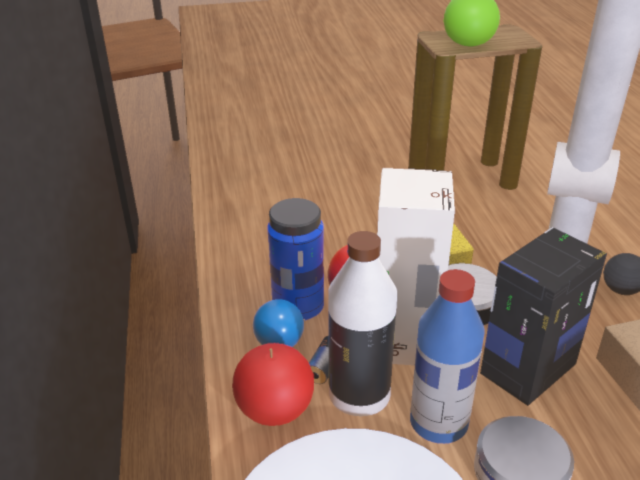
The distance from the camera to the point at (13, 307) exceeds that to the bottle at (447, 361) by twenty-five centimetres.
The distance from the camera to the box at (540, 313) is sixty-six centimetres.
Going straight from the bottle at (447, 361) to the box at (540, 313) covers eleven centimetres.
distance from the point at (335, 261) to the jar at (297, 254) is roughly seven centimetres
